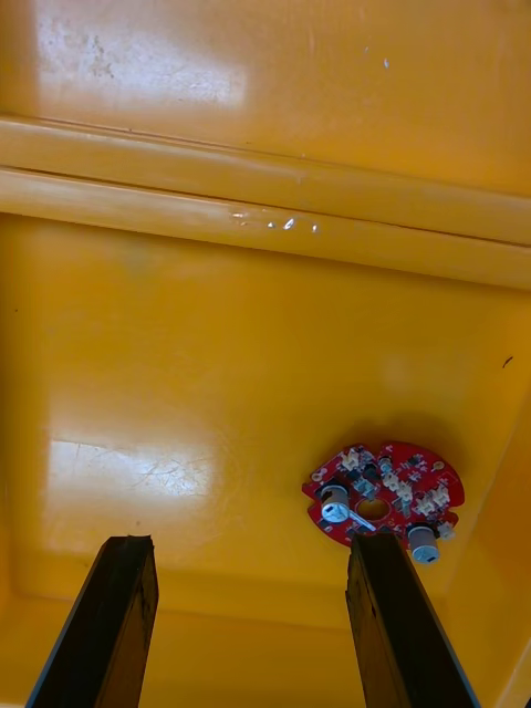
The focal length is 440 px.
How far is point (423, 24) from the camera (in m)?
0.186
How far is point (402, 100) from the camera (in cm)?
19.6
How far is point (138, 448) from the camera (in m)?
0.262
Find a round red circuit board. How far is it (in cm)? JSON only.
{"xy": [404, 485], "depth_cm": 24.9}
